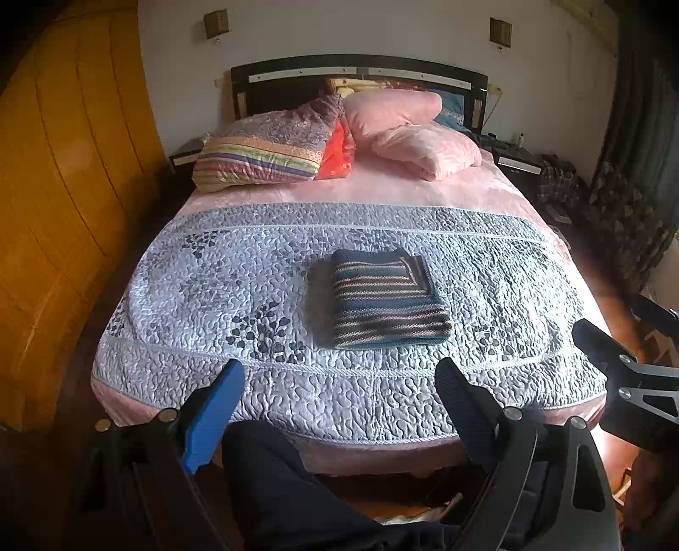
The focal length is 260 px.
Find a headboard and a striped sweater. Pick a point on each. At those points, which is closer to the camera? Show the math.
Headboard: pixel (272, 84), depth: about 142.9 cm
Striped sweater: pixel (387, 304), depth: about 56.3 cm
Comparison: 56.3 < 142.9
Answer: striped sweater
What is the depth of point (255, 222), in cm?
86.0
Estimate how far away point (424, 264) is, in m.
0.65
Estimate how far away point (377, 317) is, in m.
0.54
